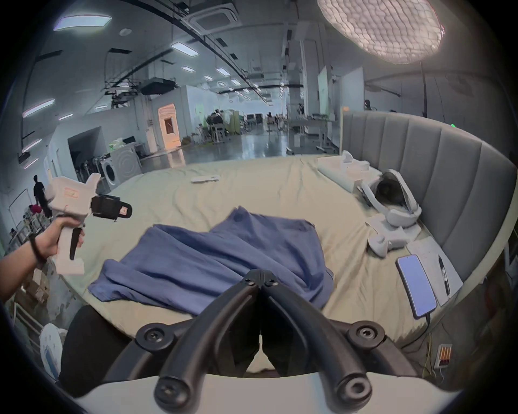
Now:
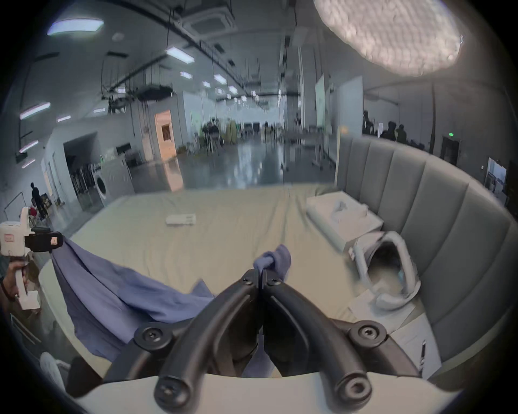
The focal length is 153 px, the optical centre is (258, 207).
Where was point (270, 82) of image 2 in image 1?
[272, 74]
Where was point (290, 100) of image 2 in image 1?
[292, 91]
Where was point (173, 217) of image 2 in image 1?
[198, 178]
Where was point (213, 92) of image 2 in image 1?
[215, 85]
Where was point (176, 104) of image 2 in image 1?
[179, 97]
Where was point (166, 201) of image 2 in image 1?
[187, 170]
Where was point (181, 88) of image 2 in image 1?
[183, 82]
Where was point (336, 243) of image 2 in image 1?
[346, 186]
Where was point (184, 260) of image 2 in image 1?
[217, 201]
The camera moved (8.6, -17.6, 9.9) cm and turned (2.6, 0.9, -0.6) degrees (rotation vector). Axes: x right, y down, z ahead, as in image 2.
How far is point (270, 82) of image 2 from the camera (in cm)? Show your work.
Same point in image 1: (272, 74)
Lens distortion: too large to triangulate
Depth ~ 534.7 cm
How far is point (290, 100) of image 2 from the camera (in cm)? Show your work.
Same point in image 1: (292, 91)
Lens distortion: too large to triangulate
Depth ~ 540.0 cm
